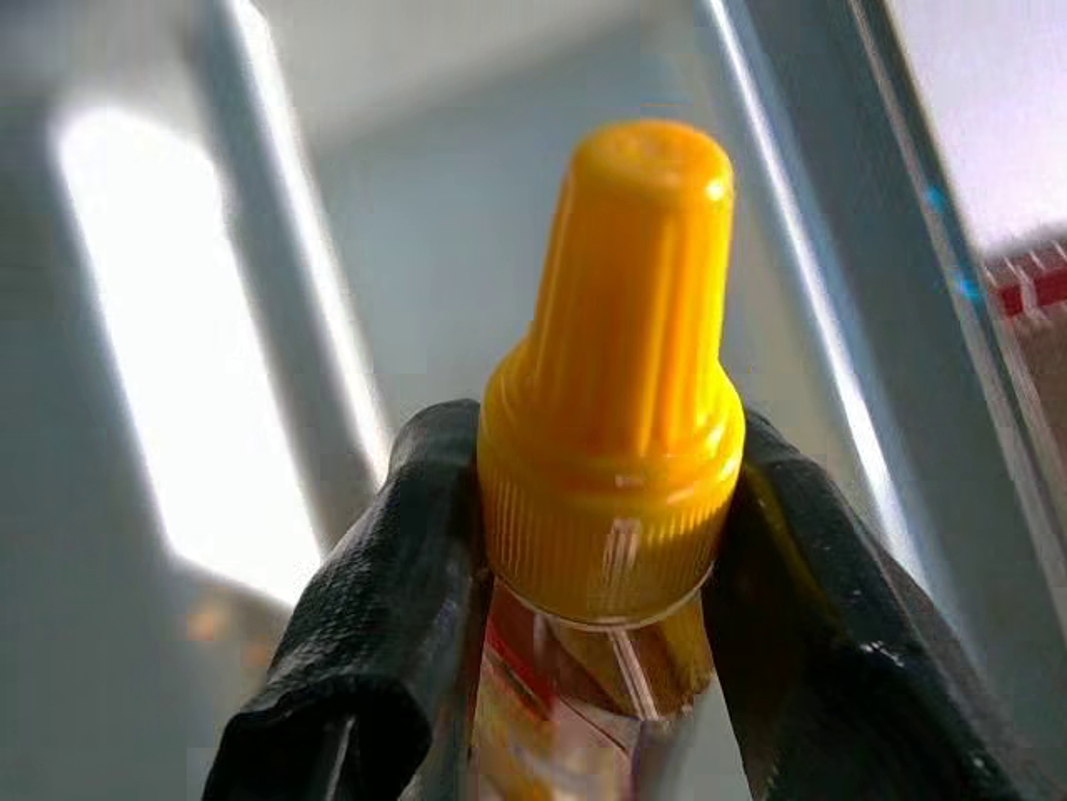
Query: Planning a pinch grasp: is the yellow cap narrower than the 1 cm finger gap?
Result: No
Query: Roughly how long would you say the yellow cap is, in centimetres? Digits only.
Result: 5.1
